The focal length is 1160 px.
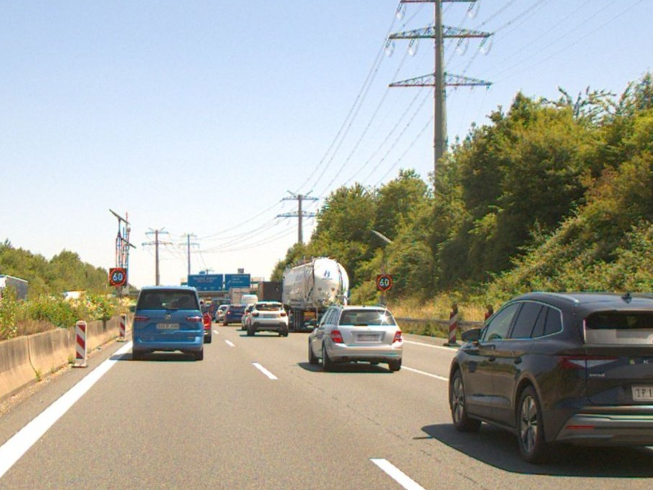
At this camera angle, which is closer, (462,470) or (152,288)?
(462,470)

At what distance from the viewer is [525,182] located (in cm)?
6725

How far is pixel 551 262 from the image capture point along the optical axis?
5575 cm

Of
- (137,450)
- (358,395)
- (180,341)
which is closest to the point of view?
(137,450)

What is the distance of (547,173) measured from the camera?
65.9 meters

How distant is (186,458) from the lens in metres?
11.1

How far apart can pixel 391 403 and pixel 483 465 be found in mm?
6440

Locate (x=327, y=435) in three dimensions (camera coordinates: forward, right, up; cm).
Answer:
(1326, 1, -208)

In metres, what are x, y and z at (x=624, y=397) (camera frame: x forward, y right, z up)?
(10.53, 2.61, -1.29)

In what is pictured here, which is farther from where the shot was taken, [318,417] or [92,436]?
[318,417]

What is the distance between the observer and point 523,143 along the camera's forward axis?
68.1 metres

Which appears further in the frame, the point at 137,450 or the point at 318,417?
the point at 318,417

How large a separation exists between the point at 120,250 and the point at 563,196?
2774cm

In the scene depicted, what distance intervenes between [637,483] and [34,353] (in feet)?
47.4

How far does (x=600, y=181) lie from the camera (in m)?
66.1

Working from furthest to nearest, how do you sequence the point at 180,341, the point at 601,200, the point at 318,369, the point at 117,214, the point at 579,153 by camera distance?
1. the point at 117,214
2. the point at 579,153
3. the point at 601,200
4. the point at 180,341
5. the point at 318,369

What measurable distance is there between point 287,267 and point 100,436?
61.6m

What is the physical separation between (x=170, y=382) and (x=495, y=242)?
5315 cm

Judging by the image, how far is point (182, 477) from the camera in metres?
9.99

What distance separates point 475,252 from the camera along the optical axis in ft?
243

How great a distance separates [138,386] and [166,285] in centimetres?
991

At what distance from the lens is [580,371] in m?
10.7

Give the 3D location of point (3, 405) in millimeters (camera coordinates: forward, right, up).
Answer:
(16052, -4587, -2179)
